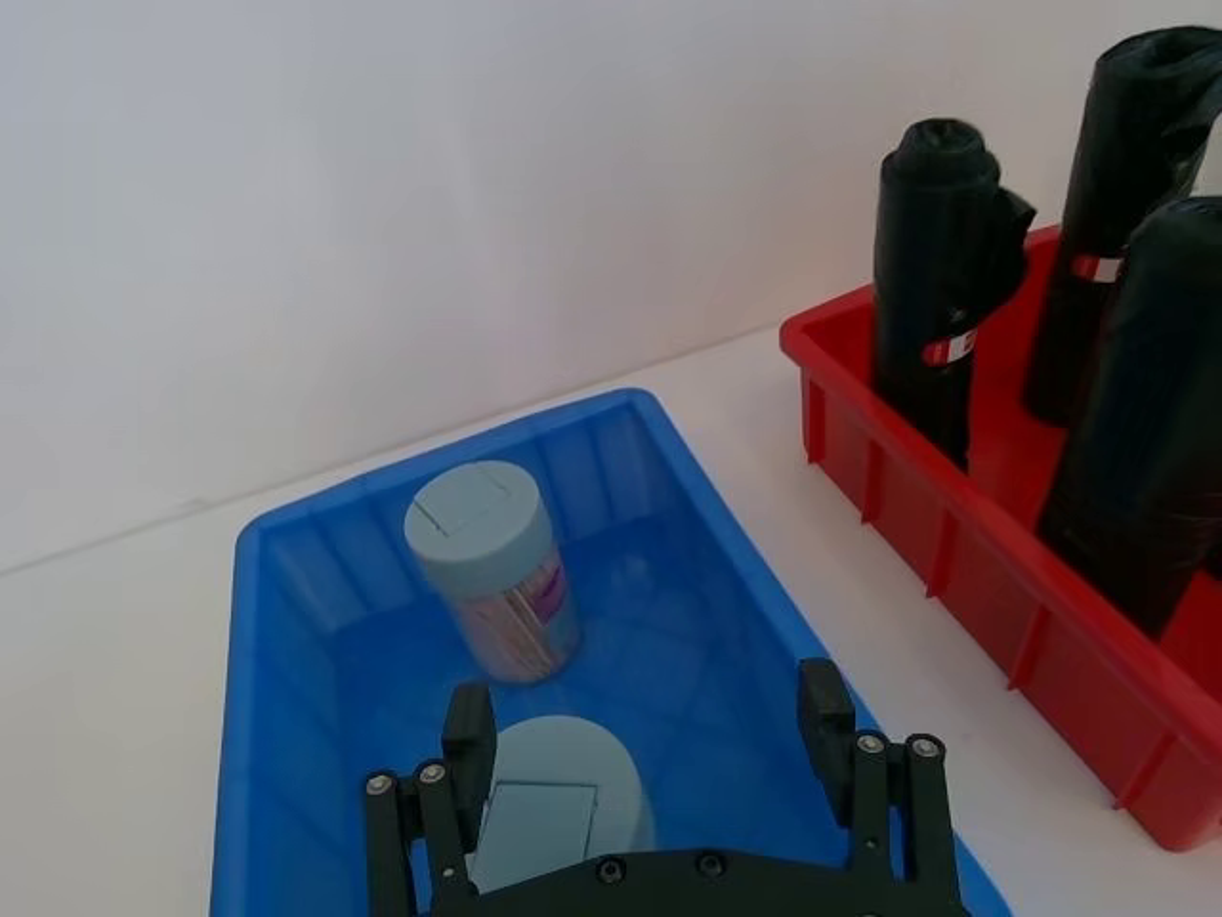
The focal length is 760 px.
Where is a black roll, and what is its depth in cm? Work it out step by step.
Location: (951, 228)
Opposite edges: (875, 280), (1003, 300)
Apparent span = sqrt((1003 - 875)^2 + (300 - 280)^2) = 130 px
Physical span: about 4.3 cm
Depth = focal length * physical span / apparent span = 760 * 4.3 / 130 = 25.1 cm
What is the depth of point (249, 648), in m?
0.251
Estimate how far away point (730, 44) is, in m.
0.351
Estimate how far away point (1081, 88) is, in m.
0.434
